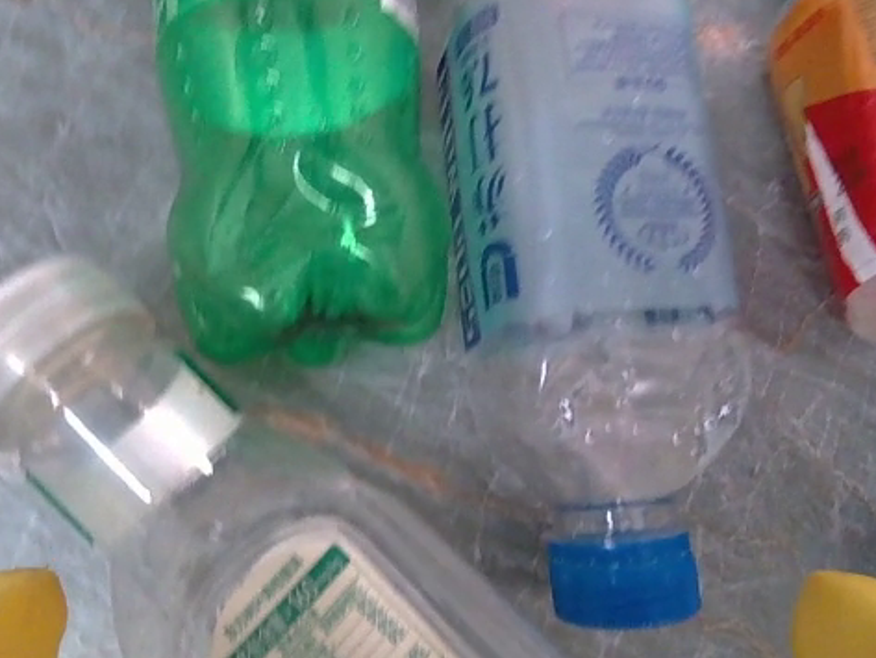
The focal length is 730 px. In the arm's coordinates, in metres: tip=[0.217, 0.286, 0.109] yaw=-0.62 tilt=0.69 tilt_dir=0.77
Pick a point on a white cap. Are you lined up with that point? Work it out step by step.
White cap: pixel (58, 297)
Where the gripper would land if lowered vertically: (404, 577)
Offset right in the image ≈ -0.067 m
Offset up in the image ≈ 0.052 m
Image right, in the arm's axes = (cos(yaw), sin(yaw)) = (cos(-0.62), sin(-0.62)) = (0.814, -0.581)
Image up, in the arm's axes = (-sin(yaw), cos(yaw)) = (0.581, 0.814)
Move = offset right × image right + offset up × image up = -0.067 × (0.814, -0.581) + 0.052 × (0.581, 0.814) = (-0.024, 0.081) m
Target = tip + move = (0.217, 0.286) + (-0.024, 0.081) = (0.193, 0.367) m
Distance to move = √((-0.024)² + 0.081²) = 0.084 m
Lined up (within 0.02 m)? 0.084 ≥ 0.02, so no
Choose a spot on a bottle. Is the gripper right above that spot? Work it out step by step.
Bottle: pixel (308, 219)
Where the gripper would land if lowered vertically: (404, 577)
Offset right in the image ≈ -0.018 m
Offset up in the image ≈ 0.066 m
Image right, in the arm's axes = (cos(yaw), sin(yaw)) = (cos(-0.62), sin(-0.62)) = (0.814, -0.581)
Image up, in the arm's axes = (-sin(yaw), cos(yaw)) = (0.581, 0.814)
Move = offset right × image right + offset up × image up = -0.018 × (0.814, -0.581) + 0.066 × (0.581, 0.814) = (0.024, 0.064) m
Target = tip + move = (0.217, 0.286) + (0.024, 0.064) = (0.241, 0.350) m
Distance to move = √(0.024² + 0.064²) = 0.068 m
Lined up (within 0.02 m)? 0.068 ≥ 0.02, so no
